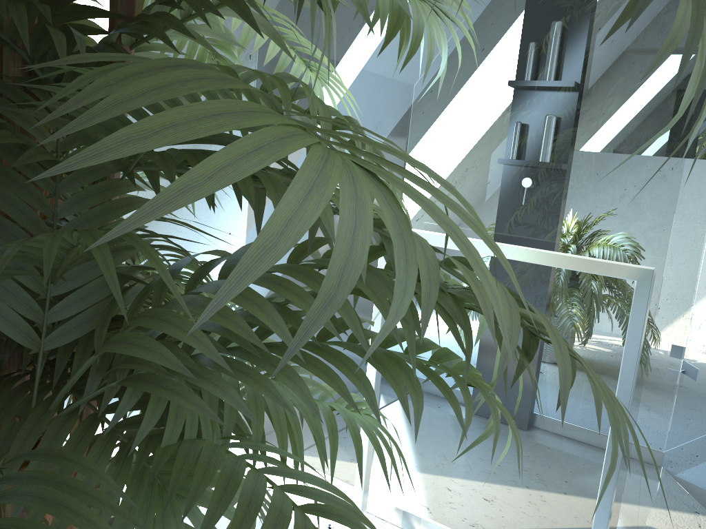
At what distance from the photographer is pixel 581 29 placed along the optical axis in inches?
53.4

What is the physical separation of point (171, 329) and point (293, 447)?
183mm

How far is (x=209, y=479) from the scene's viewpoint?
0.39 m

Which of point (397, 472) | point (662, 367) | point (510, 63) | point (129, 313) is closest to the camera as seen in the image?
point (129, 313)

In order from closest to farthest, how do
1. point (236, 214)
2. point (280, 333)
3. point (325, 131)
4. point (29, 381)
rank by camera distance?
1. point (325, 131)
2. point (280, 333)
3. point (29, 381)
4. point (236, 214)

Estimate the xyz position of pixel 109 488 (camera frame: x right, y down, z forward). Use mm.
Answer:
(-140, 129, 352)

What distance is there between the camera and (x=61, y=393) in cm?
44

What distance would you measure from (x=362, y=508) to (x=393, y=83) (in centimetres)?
115

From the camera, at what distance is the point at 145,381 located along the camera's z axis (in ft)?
1.38

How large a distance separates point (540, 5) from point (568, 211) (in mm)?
475

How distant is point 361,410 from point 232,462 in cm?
21

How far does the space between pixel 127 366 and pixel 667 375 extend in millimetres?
2261

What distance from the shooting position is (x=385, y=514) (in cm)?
176

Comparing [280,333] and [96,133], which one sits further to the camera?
[96,133]

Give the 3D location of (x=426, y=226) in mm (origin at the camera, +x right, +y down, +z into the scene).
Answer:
(194, -99, 1613)

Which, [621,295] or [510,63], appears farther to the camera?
[510,63]

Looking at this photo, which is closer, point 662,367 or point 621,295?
point 621,295

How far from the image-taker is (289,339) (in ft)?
1.29

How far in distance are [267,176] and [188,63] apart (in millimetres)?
189

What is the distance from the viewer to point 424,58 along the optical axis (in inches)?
62.0

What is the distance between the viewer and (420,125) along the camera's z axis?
5.24ft

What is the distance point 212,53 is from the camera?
0.81 meters

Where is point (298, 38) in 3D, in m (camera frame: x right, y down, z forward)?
(-0.07, -0.30, 0.81)
